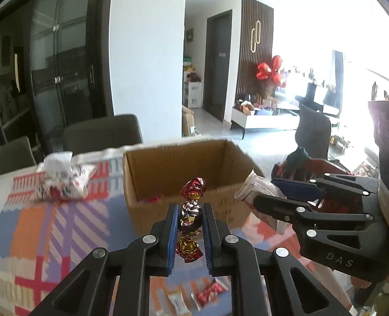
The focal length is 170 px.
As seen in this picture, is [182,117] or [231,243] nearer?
[231,243]

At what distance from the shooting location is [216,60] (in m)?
2.875

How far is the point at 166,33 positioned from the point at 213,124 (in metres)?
1.992

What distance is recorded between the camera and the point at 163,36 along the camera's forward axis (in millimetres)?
1042

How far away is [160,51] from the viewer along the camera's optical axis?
1107 millimetres

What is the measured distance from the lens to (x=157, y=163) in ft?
1.145

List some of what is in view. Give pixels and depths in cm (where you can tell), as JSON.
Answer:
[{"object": "open cardboard box", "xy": [180, 171], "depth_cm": 38.3}, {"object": "foil-wrapped candy", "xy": [190, 217], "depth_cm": 11.1}, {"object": "patterned tablecloth", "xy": [30, 225]}, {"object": "floral tissue pouch", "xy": [62, 179], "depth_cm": 35.7}, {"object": "red packet", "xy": [209, 296], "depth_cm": 20.3}, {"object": "yellow-ended packet", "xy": [177, 305], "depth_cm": 19.3}]

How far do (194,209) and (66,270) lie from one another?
13.44 inches

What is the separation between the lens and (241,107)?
2.284 meters

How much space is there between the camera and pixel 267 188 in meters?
0.149

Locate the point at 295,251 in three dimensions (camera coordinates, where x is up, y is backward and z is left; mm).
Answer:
(-209, -283, -233)

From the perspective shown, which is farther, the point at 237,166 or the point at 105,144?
the point at 105,144

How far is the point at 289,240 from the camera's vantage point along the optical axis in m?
0.310

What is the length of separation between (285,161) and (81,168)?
2.469 feet

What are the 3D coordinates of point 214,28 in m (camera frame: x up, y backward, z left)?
(2.575, -2.554, -0.413)

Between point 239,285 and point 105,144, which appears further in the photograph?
point 105,144

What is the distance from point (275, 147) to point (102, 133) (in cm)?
230.4

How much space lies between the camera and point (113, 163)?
0.519m
